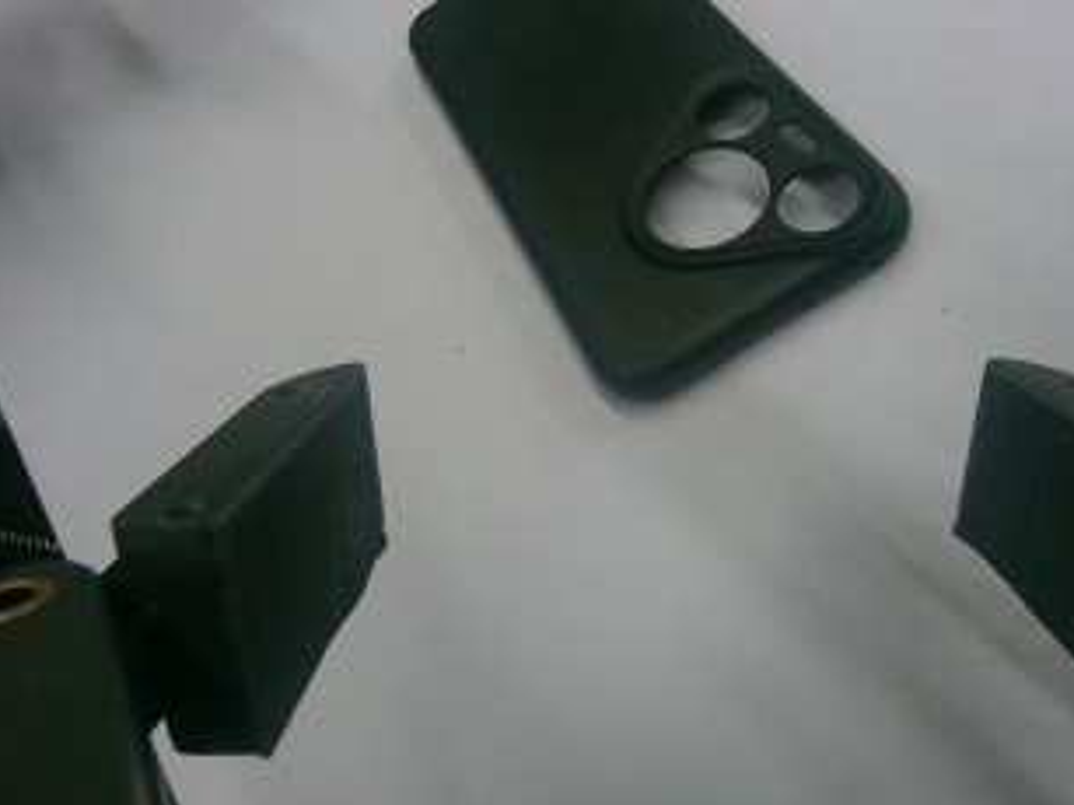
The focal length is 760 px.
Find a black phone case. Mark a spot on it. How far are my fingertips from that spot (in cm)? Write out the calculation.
Where the fingertips would meet: at (677, 478), depth ≈ 11.2 cm
Black phone case: at (575, 78), depth ≈ 20.3 cm
Ahead = object depth − fingertip depth = 20.3 − 11.2 = 9.1 cm
Right of the fingertips ≈ -2.0 cm
Down from the fingertips ≈ -10.0 cm
Total distance = √(ahead² + right² + down²) = √(9.1² + (-2.0)² + (-10.0)²) = 13.7 cm
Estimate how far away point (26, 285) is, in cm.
26.6
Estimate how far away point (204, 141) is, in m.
0.27
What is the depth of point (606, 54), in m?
0.20
